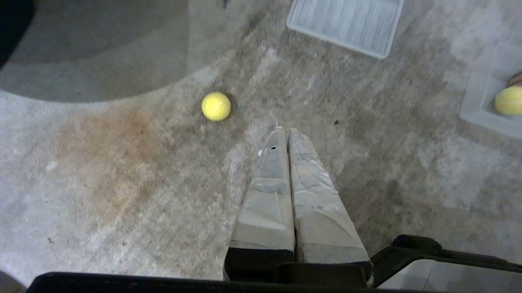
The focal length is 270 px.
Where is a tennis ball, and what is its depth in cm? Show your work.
Location: (216, 102)
Endpoints: (201, 106), (230, 106)
Size in the image = 230 - 201 = 29 px
True size ~ 6.5 cm
Distance = focal length * true size / size in the image = 270 * 6.5 / 29 = 60.5 cm
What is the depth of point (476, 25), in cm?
69.6
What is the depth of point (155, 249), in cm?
60.6
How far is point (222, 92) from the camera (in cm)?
65.7
